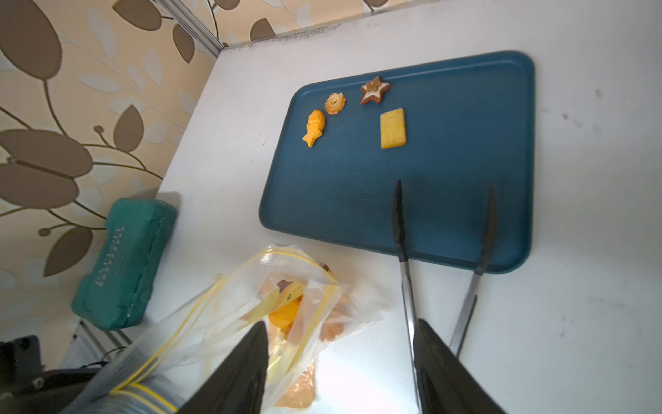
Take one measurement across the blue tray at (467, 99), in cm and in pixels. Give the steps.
Physical span ≈ 38.1 cm
Opposite edges: (274, 155), (533, 163)
Span in pixels = √((533 − 274)² + (163 − 155)²) = 259 px
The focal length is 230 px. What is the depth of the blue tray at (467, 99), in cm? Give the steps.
Distance = focal length × physical span ÷ span in pixels = 230 × 38.1 ÷ 259 = 33.8 cm
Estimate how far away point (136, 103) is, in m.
0.586
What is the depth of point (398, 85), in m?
0.367
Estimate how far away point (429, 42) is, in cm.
37.3
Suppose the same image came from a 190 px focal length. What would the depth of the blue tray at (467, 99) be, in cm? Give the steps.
Distance = focal length × physical span ÷ span in pixels = 190 × 38.1 ÷ 259 = 27.9 cm
